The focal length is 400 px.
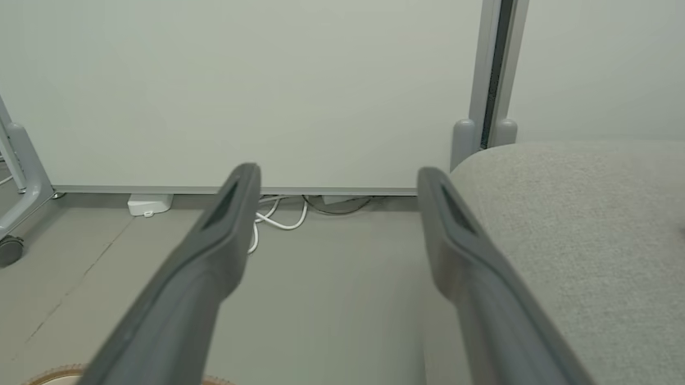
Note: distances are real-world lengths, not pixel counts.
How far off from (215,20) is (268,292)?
496 mm

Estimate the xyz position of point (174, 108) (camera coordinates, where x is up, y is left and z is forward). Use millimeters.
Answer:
(167, 336, 784)

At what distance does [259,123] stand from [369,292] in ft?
1.267

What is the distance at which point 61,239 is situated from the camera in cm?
88.3

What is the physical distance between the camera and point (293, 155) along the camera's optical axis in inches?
32.57

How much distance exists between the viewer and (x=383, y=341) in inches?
25.91

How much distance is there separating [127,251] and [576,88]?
3.054 ft

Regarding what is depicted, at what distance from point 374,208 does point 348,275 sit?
210mm

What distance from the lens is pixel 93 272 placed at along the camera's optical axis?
0.802m

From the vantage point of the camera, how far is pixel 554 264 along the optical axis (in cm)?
29.7

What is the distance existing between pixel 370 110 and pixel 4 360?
0.743m

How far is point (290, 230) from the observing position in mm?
880

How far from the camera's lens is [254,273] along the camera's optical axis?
0.780 meters

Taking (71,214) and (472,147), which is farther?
(71,214)

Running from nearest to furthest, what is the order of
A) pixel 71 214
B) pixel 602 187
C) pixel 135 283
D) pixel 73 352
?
1. pixel 602 187
2. pixel 73 352
3. pixel 135 283
4. pixel 71 214

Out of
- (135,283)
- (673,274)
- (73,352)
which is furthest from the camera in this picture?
(135,283)

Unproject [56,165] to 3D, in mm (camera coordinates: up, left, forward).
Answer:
(60, 649, 892)

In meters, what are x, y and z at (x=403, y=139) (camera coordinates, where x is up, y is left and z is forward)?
(0.104, -0.119, 0.787)

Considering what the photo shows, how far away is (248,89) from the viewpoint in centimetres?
75.0

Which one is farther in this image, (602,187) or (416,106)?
(416,106)

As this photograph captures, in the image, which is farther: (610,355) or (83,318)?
(83,318)

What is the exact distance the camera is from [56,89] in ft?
2.560

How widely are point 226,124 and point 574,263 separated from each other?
0.672 m
